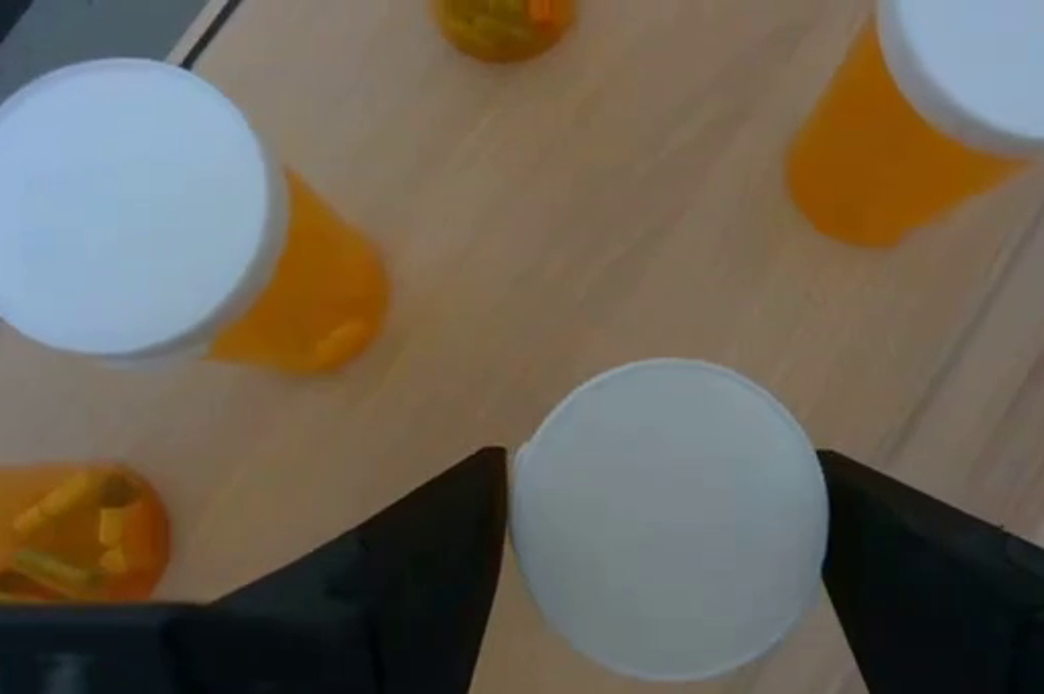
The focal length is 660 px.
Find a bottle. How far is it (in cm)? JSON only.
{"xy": [982, 82], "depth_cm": 9.4}
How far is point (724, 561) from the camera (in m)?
0.09
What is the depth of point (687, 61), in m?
0.17
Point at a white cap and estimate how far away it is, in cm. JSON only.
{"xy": [671, 524], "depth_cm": 8.8}
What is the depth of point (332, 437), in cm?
15.6
